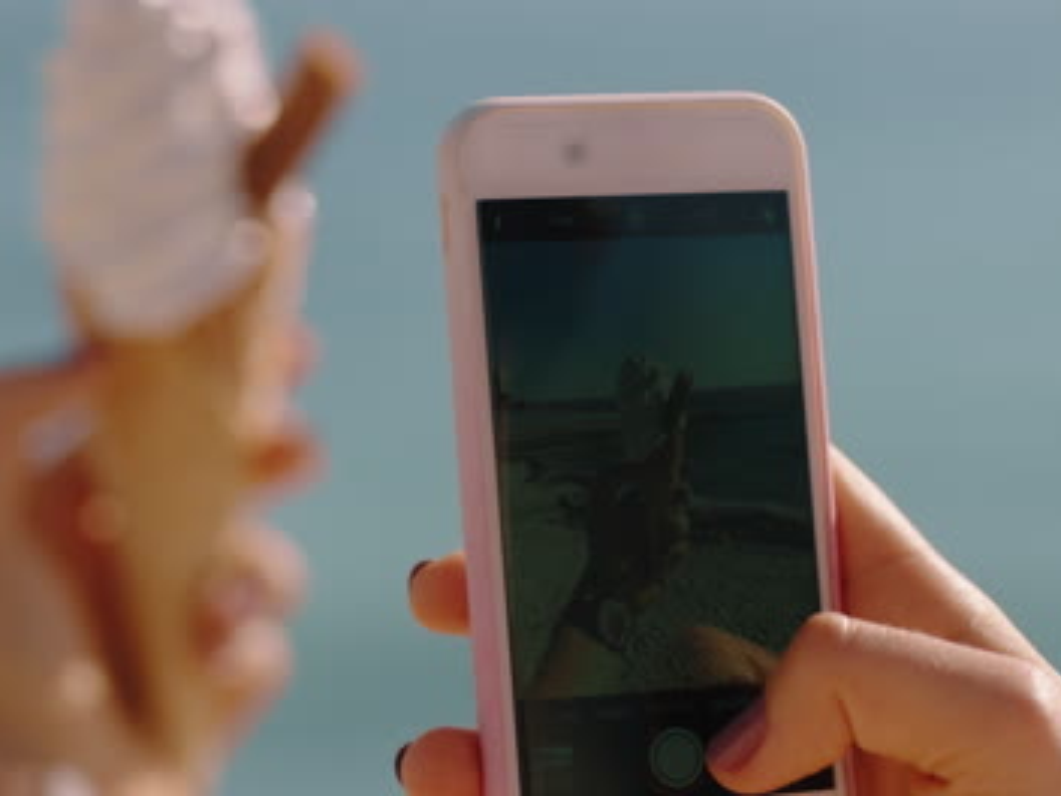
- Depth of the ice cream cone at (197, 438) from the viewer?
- ~0.783 m
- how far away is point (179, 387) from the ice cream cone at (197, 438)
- ~0.012 m
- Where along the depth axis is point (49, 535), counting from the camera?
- ~0.782 m
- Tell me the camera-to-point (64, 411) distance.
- ~0.776 m
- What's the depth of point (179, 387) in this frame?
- ~0.784 m
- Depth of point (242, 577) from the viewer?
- ~0.786 m
